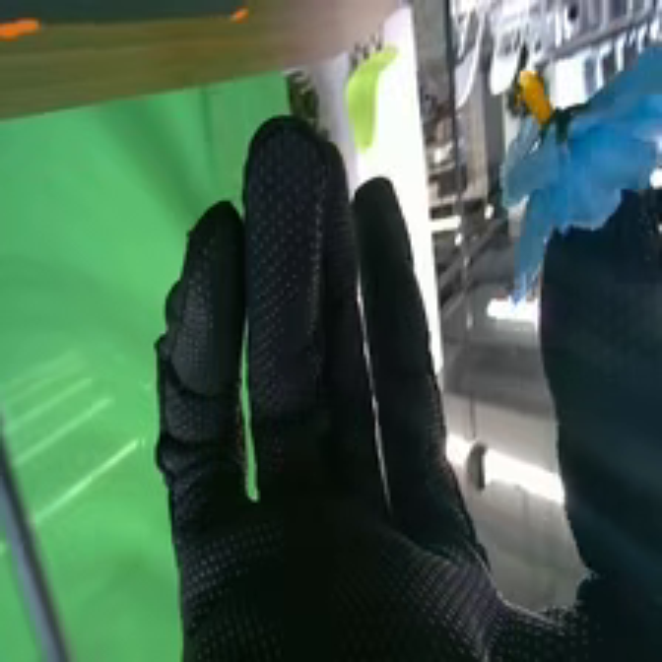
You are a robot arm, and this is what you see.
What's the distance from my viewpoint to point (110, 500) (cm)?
107.7 centimeters
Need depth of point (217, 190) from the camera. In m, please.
1.188 meters
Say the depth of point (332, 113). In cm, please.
249.8 centimeters
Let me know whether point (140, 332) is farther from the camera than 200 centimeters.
no
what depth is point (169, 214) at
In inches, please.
43.6 inches
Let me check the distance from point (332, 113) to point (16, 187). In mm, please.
1935 millimeters
